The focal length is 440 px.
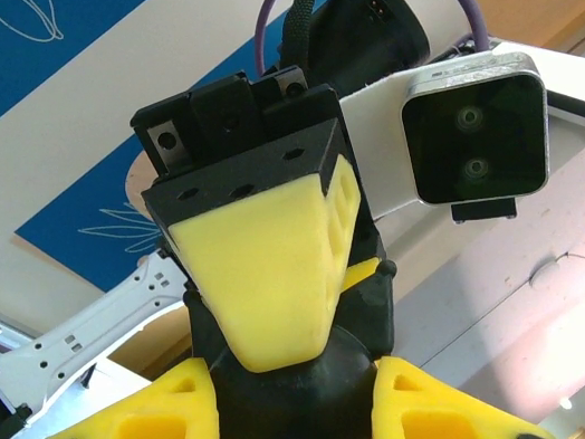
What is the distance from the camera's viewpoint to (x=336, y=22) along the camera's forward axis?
200 mm

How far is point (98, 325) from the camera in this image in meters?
0.464

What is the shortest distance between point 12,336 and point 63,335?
317mm

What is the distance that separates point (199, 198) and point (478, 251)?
2712 mm

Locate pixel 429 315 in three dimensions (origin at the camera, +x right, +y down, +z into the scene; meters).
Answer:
(0.839, 0.589, 2.683)

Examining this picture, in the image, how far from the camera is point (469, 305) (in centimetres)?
283.1

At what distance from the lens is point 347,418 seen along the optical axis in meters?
0.081

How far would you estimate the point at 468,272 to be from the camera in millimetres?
2625

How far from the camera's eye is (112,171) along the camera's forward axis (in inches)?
25.92

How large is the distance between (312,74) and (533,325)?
381.4 centimetres

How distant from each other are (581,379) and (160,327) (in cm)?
508.6

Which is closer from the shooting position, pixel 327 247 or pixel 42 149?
pixel 327 247

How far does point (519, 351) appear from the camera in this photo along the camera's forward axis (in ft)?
11.624

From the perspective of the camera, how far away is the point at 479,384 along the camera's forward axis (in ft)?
11.646

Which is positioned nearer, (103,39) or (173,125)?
(173,125)

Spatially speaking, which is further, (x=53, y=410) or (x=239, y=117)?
(x=53, y=410)

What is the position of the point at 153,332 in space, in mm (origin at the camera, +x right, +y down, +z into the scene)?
(-340, 276, 1068)

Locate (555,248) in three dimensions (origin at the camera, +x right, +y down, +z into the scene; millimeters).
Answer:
(1765, 195, 2929)

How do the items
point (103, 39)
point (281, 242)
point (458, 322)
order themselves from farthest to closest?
point (458, 322)
point (103, 39)
point (281, 242)

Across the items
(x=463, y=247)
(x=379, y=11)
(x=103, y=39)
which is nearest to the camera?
(x=379, y=11)

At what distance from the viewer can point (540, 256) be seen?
2903mm

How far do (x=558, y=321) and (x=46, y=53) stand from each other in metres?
4.061

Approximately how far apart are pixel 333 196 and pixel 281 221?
0.66 inches
